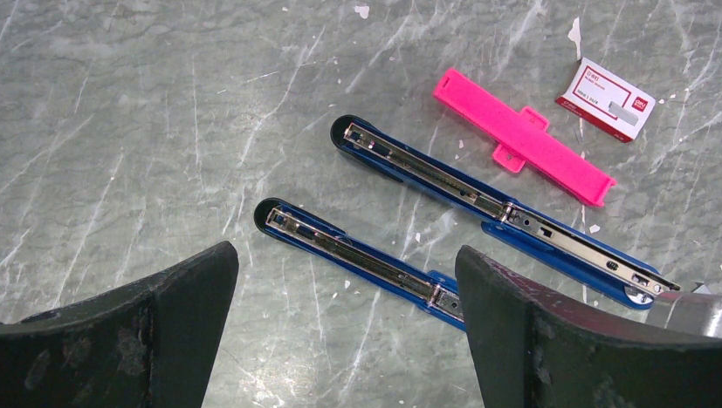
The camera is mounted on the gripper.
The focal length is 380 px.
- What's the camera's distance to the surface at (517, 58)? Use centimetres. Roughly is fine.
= 31
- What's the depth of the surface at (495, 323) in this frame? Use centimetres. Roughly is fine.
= 10
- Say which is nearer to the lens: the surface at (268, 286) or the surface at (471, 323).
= surface at (471, 323)
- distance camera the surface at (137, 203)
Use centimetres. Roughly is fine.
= 30
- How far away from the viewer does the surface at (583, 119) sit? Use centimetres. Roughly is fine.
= 31
